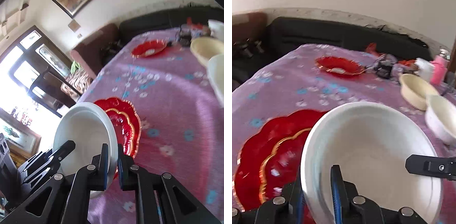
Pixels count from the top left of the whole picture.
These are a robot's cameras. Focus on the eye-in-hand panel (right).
Of the pink bottle @ x=439, y=71 and the white cup @ x=424, y=70, which lies nearer to the camera? Reply in plain English.
Answer: In the depth comparison of the pink bottle @ x=439, y=71 and the white cup @ x=424, y=70, the closer one is the white cup.
Let me know the depth of the point at x=275, y=7. Reply in plain English.
Answer: The point at x=275, y=7 is at a depth of 1.469 m.
Is the separation between the point at x=343, y=212 and the camera under 0.1 m? True or false?
Answer: true
